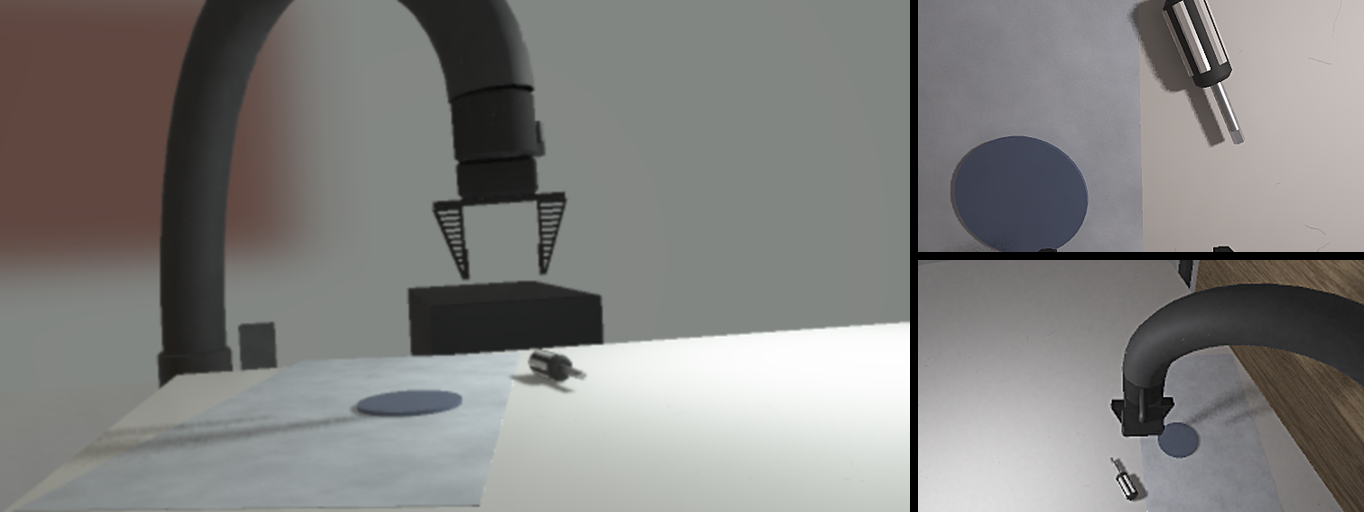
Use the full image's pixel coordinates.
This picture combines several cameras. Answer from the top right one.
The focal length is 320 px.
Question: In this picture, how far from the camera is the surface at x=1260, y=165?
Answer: I'd estimate 23 centimeters.

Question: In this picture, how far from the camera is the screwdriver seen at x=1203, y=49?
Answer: I'd estimate 19 centimeters.

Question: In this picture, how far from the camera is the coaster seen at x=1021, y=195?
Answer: I'd estimate 24 centimeters.

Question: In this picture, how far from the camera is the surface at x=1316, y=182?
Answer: I'd estimate 23 centimeters.

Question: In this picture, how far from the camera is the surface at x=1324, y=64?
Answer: I'd estimate 21 centimeters.

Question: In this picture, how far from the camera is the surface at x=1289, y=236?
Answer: I'd estimate 24 centimeters.

